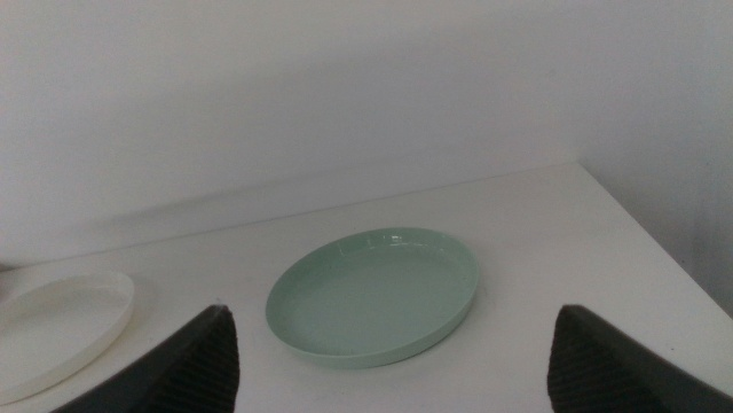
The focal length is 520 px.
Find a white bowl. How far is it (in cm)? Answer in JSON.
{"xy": [57, 321], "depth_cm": 53.7}
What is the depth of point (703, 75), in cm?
57.5
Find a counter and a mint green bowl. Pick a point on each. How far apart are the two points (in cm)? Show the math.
Counter: pixel (573, 264), depth ≈ 44.1 cm
Mint green bowl: pixel (372, 295), depth ≈ 45.6 cm
Difference across the image ≈ 17.2 cm
Depth difference = 45.6 − 44.1 = 1.5 cm
Total distance = √(difference across the image² + depth difference²) = √(17.2² + 1.5²) = 17.3 cm
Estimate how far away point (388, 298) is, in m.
0.445
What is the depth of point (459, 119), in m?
0.604
